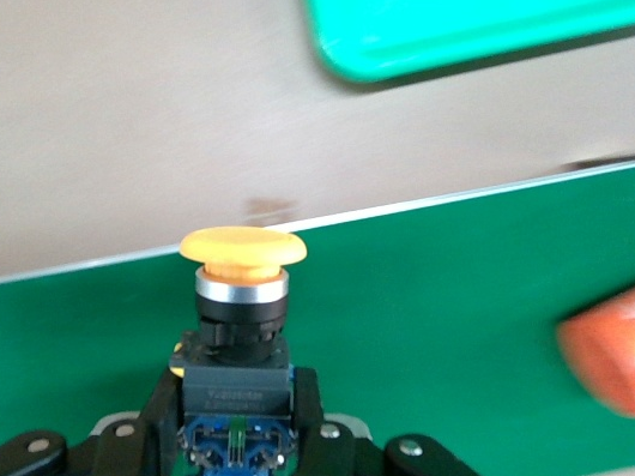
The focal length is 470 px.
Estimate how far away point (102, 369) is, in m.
0.216
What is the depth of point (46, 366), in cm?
21.5
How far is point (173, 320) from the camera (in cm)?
21.6
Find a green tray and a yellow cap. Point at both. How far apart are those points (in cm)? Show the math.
Green tray: pixel (398, 6), depth ~ 27.4 cm
Yellow cap: pixel (241, 254), depth ~ 13.7 cm
Difference across the image ~ 16.3 cm
Depth difference = 27.4 - 13.7 = 13.7 cm
Straight-line distance = sqrt(difference across the image**2 + depth difference**2) = sqrt(16.3**2 + 13.7**2) = 21.3 cm
